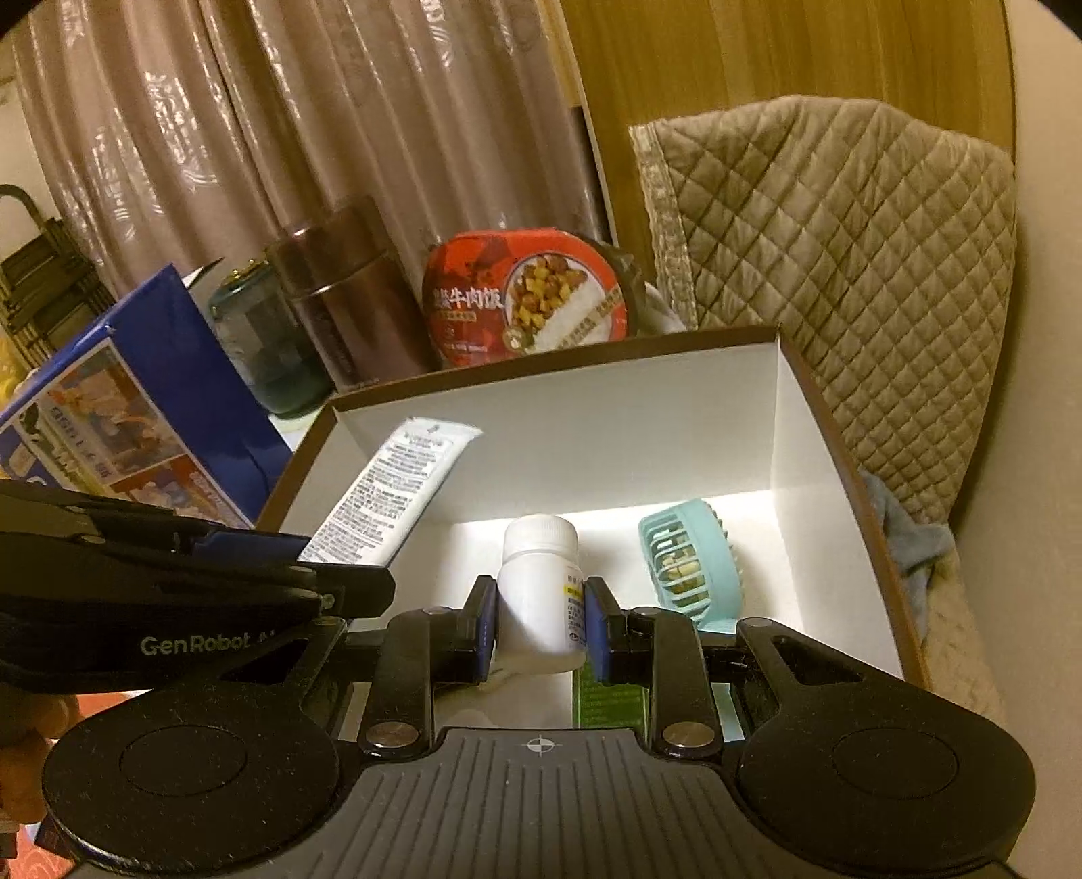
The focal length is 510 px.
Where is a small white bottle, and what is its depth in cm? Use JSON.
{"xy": [542, 624], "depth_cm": 12.2}
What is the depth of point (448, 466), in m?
0.200
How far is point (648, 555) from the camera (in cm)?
22.3
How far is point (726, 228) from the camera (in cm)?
38.0
